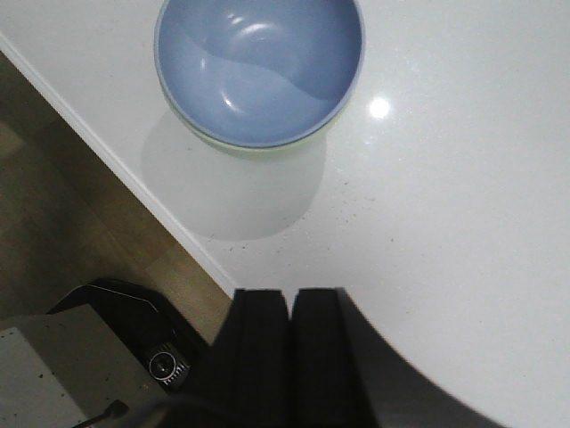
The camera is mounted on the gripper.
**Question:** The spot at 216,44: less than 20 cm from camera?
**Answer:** no

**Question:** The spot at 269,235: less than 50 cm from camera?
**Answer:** yes

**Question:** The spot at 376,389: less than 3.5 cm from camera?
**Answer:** no

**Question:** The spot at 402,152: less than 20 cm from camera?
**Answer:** no

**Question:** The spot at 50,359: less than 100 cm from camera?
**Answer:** yes

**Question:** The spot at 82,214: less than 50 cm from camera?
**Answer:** no

